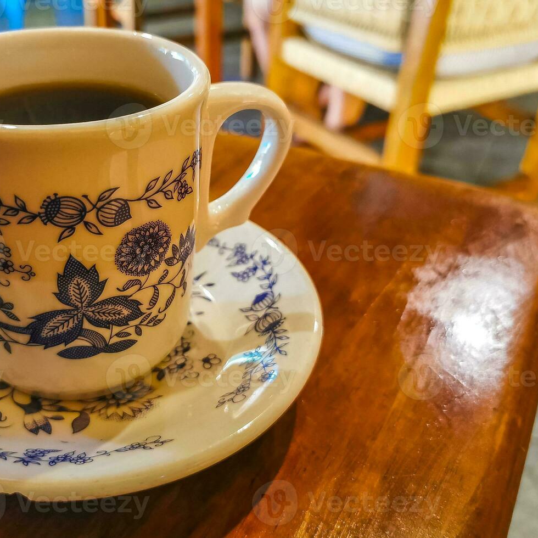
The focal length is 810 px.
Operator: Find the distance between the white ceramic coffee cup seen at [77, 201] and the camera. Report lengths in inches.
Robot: 7.6 in
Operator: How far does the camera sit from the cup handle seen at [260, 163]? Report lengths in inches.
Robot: 10.0 in
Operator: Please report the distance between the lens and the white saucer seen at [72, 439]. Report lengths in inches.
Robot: 8.3 in
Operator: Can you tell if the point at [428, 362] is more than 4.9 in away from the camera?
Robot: yes
